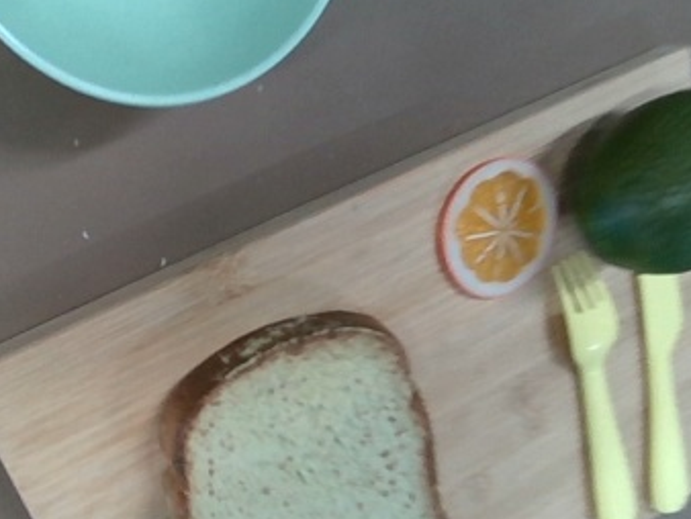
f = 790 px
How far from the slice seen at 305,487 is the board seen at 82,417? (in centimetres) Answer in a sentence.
It's about 9.4 cm.
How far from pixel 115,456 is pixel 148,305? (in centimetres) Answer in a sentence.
It's about 5.9 cm.
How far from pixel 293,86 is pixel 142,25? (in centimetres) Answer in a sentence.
It's about 6.9 cm.
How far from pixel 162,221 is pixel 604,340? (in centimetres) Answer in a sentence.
It's about 20.7 cm.
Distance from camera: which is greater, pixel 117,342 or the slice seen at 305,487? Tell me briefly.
Probably the slice seen at 305,487.
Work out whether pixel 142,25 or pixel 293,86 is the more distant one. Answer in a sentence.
Pixel 293,86 is further away.
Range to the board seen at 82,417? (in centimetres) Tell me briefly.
27.2 cm, roughly.
